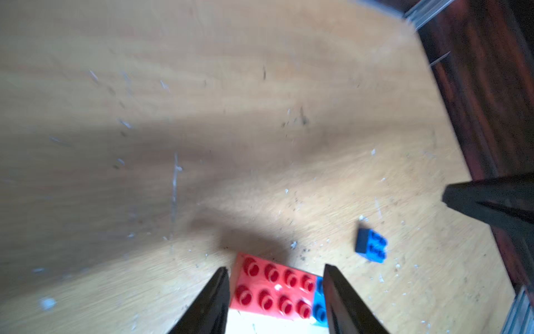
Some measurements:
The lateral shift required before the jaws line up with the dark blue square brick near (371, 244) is 5.0 inches right.
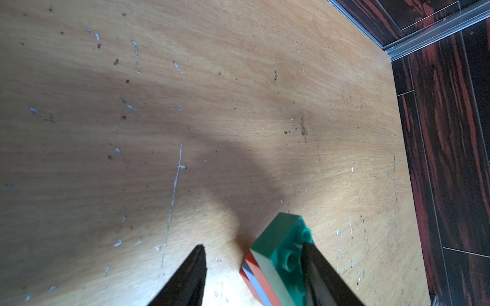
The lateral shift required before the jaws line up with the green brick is 0.7 inches right.
